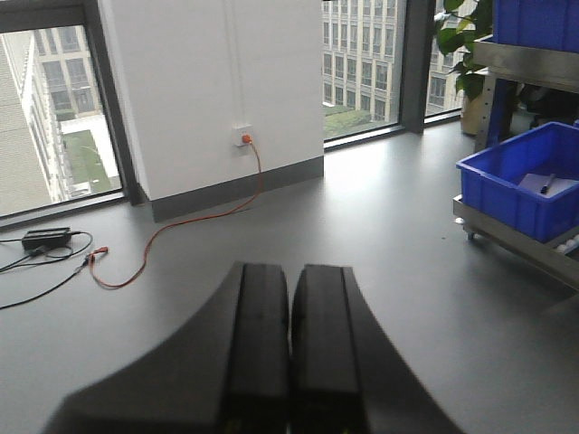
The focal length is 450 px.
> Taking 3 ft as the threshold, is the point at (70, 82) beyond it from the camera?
yes
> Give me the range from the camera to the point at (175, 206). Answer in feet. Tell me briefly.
6.9 ft.
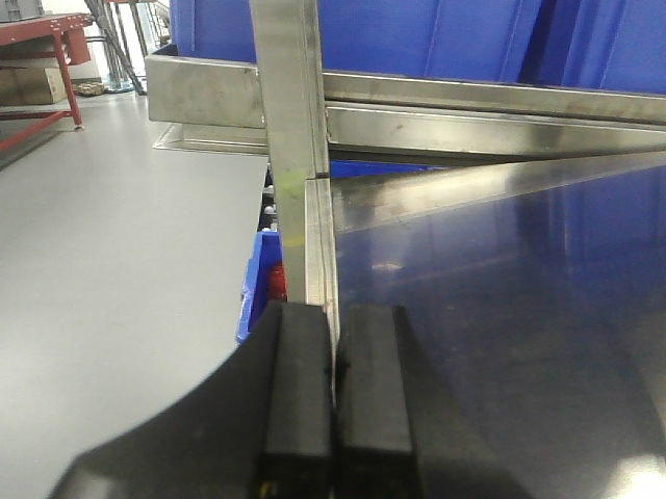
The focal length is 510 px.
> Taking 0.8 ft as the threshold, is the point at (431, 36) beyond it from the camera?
yes
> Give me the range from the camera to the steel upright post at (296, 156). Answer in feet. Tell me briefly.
1.8 ft.
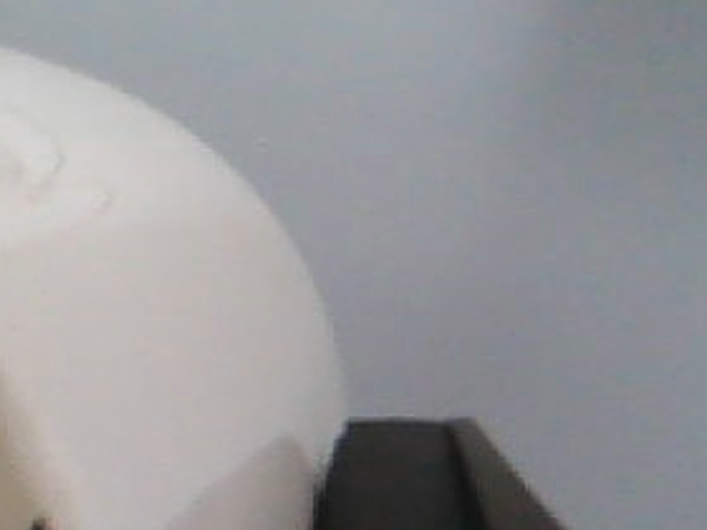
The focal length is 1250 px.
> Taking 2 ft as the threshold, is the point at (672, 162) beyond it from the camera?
yes
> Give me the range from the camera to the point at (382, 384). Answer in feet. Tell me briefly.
4.3 ft.
